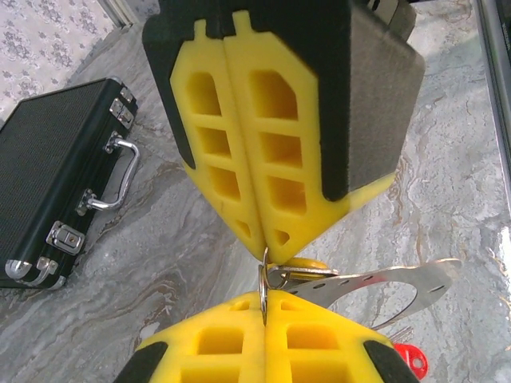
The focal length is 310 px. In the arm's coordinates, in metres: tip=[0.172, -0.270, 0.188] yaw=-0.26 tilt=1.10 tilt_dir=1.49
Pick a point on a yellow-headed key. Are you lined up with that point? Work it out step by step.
Yellow-headed key: pixel (303, 264)
Going straight down, the gripper lands at: (343, 371)
Gap right in the picture ≈ 0.010 m, ignoring height (the point only appears left of the landing spot because of the viewpoint)
Gap up in the picture ≈ 0.017 m
Picture right, in the arm's axes = (cos(yaw), sin(yaw)) = (cos(-0.26), sin(-0.26)) = (0.966, -0.257)
Picture up, in the arm's axes = (-sin(yaw), cos(yaw)) = (0.257, 0.966)
Move = gap right * picture right + gap up * picture up = 0.010 * (0.966, -0.257) + 0.017 * (0.257, 0.966) = (0.014, 0.014) m
Goal = tip + move = (0.172, -0.270) + (0.014, 0.014) = (0.186, -0.256) m
Length of the move = sqrt(0.014^2 + 0.014^2) = 0.01980 m
Lined up (within 0.02 m)? 0.01980 < 0.02, so yes
